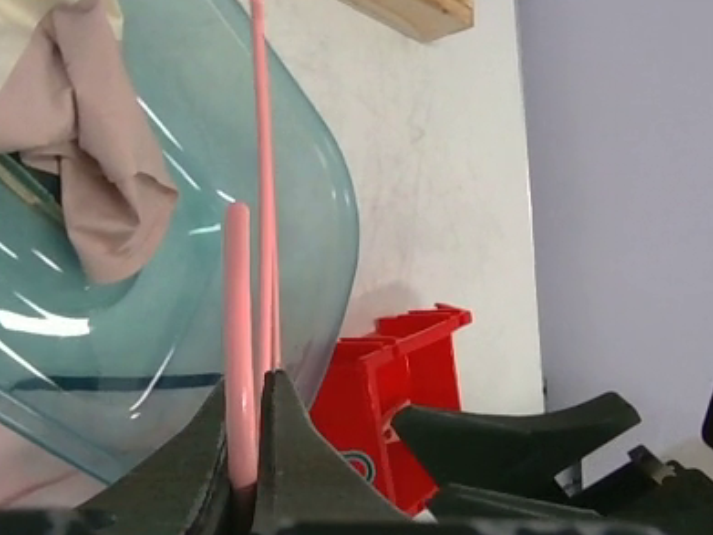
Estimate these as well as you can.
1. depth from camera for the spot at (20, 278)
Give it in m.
around 0.355 m
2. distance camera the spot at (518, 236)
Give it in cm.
around 81.7 cm
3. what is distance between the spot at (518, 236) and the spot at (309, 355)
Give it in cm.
around 46.7 cm
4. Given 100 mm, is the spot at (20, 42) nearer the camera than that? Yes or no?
no
